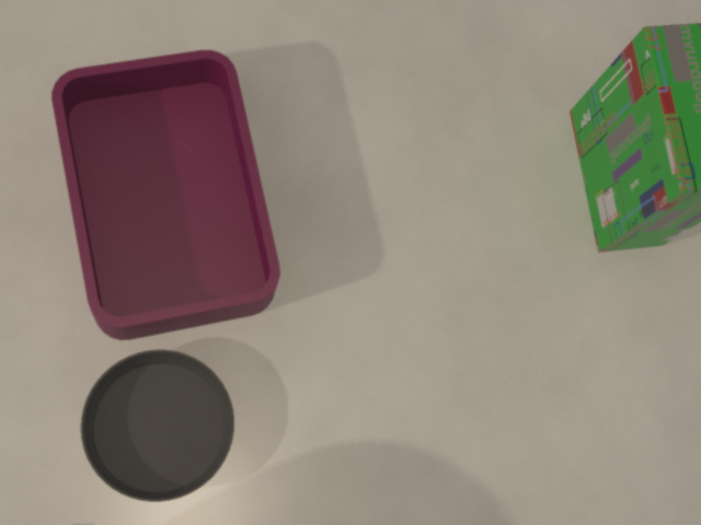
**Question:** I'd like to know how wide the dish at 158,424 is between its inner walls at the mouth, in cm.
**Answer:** 6 cm

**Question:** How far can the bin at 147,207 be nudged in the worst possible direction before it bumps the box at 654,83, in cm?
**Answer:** 14 cm

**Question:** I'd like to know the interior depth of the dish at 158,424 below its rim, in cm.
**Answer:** 1 cm

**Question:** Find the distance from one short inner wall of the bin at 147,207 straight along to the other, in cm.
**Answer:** 10 cm

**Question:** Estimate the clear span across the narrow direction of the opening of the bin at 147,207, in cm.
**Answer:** 7 cm

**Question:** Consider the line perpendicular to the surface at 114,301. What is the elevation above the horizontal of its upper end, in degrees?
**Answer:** 90°

